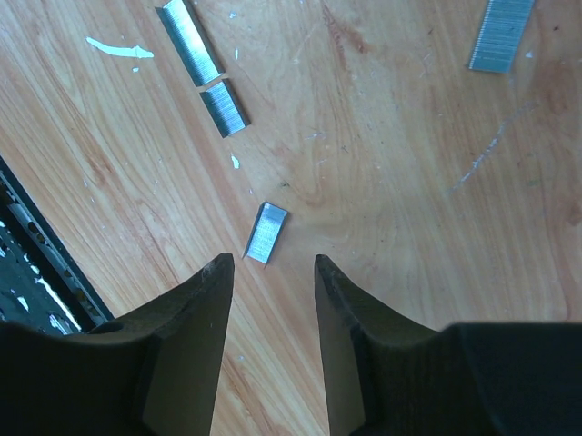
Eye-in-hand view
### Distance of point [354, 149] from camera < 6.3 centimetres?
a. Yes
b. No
b. No

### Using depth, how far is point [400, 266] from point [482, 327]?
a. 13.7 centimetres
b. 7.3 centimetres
a. 13.7 centimetres

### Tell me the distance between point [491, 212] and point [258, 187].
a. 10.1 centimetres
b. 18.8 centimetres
a. 10.1 centimetres

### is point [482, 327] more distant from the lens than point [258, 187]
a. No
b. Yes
a. No

